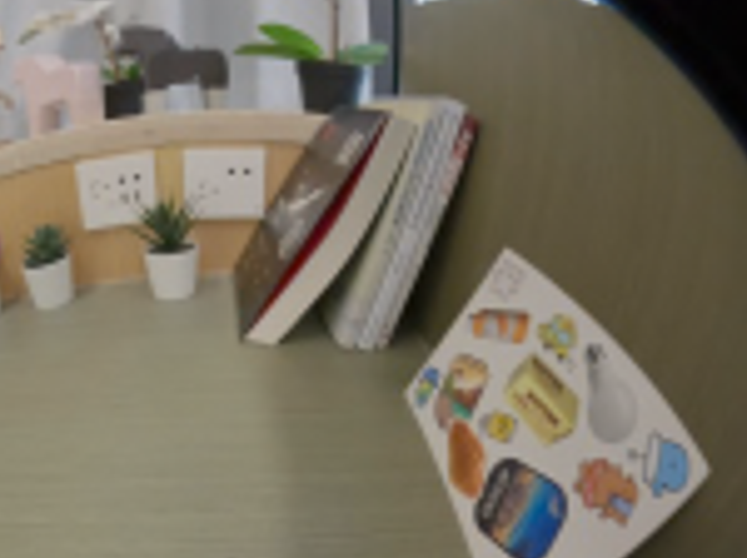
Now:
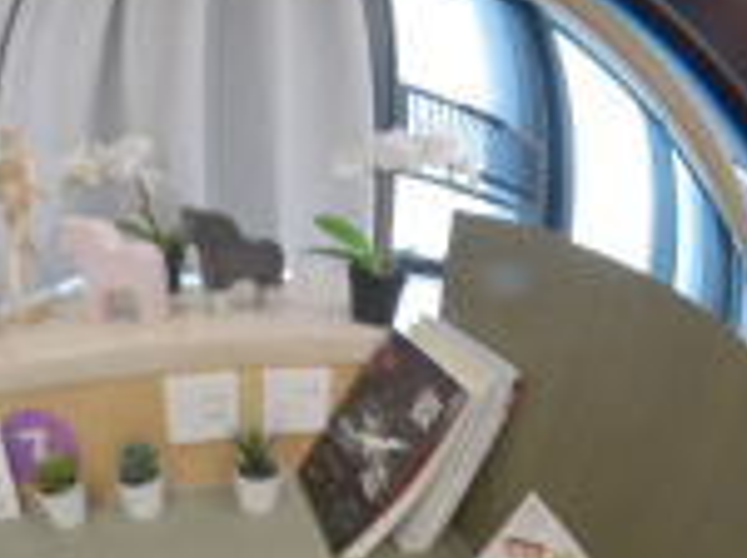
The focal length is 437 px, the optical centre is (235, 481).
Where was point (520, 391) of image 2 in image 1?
[476, 132]
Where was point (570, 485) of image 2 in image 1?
[552, 222]
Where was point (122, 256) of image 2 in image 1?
[58, 74]
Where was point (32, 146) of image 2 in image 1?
[16, 27]
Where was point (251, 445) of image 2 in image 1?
[160, 218]
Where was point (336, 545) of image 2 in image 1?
[245, 324]
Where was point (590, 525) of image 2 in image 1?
[590, 270]
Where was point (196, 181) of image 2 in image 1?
[170, 32]
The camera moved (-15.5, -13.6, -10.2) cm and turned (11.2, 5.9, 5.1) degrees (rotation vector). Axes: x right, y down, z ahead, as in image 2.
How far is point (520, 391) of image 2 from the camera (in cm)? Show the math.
Same point in image 1: (476, 132)
Lens distortion: too large to triangulate
Depth by eye ≈ 36.9 cm
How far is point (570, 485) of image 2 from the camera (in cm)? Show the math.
Same point in image 1: (552, 222)
Lens distortion: too large to triangulate
Depth by eye ≈ 31.5 cm
